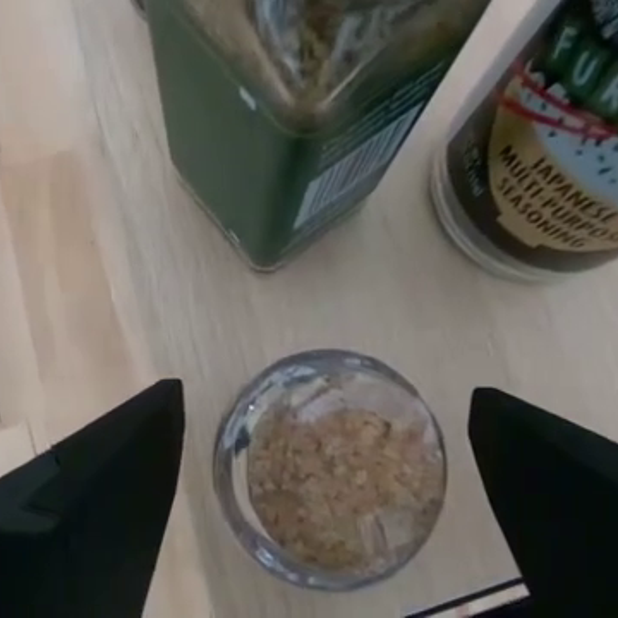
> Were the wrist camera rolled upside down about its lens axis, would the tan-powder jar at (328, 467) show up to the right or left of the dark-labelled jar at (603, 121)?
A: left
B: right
B
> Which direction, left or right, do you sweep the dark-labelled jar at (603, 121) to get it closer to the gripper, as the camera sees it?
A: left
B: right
A
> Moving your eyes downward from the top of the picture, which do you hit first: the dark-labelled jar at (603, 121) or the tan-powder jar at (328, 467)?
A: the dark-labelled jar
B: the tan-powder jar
A
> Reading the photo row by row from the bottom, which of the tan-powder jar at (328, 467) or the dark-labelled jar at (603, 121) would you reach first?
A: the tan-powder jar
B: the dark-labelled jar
A
